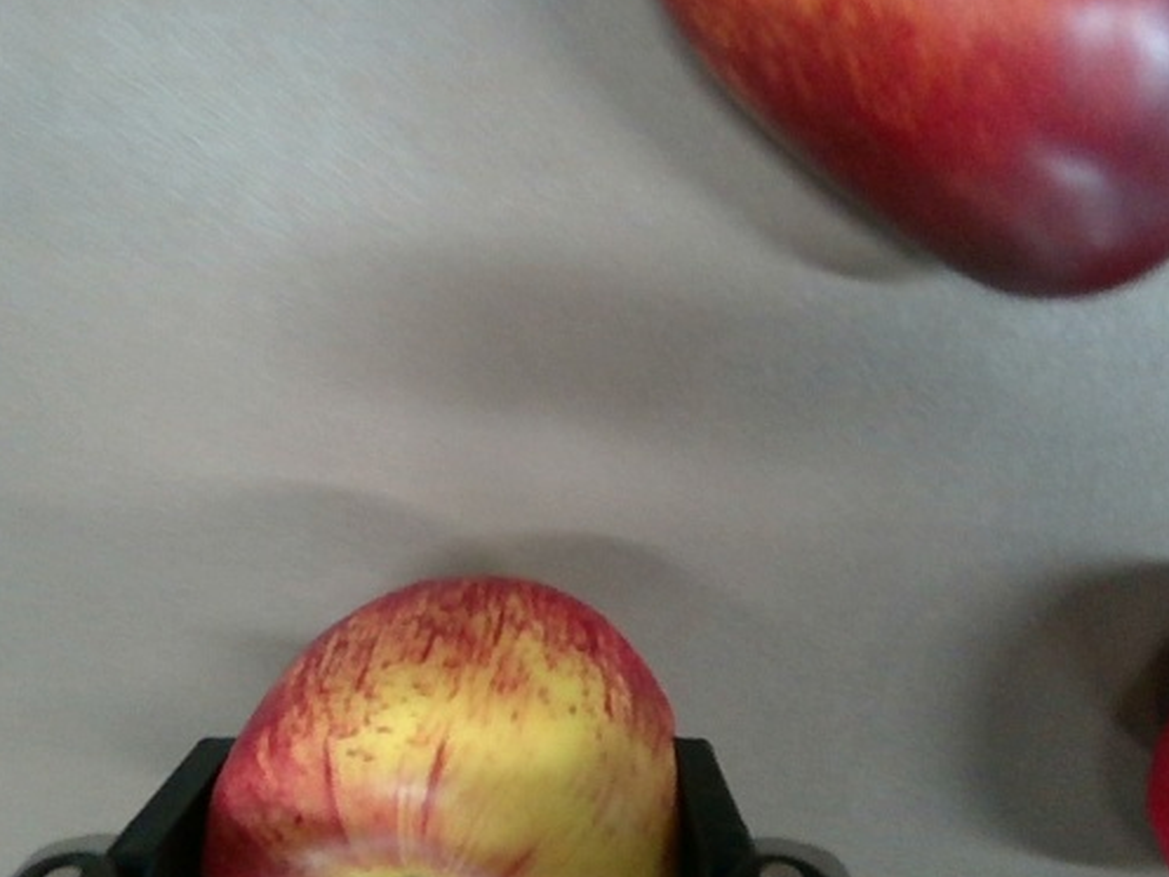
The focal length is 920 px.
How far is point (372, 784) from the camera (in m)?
0.118
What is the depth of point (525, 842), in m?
0.116
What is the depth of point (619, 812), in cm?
12.1
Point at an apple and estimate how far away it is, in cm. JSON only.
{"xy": [445, 798], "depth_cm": 11.7}
